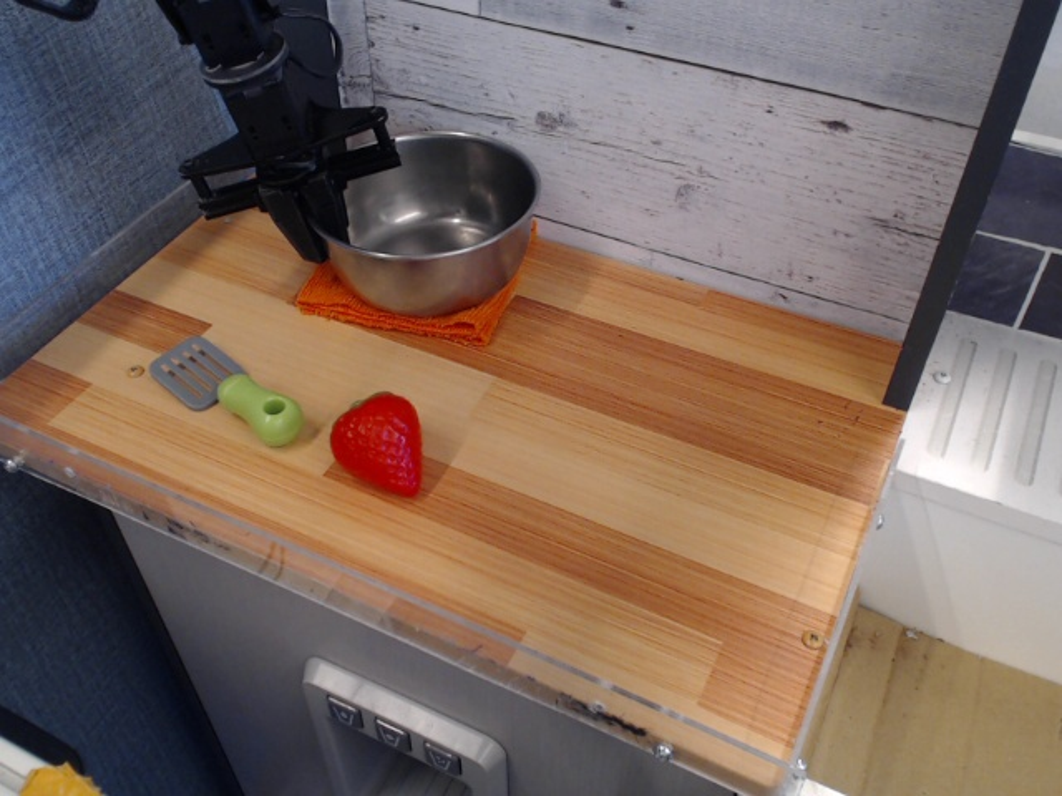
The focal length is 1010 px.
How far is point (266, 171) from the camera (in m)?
0.488
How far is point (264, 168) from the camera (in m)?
0.491
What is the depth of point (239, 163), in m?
0.477
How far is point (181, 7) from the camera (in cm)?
42.0
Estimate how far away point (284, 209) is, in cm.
49.3
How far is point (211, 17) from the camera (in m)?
0.425
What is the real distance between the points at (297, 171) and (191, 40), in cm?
7.8
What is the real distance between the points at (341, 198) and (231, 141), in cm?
6.0
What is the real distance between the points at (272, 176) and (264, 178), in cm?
0.4
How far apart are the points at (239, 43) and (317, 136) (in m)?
0.058
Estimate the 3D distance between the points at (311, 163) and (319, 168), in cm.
1.4
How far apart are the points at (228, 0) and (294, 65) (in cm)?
6.6
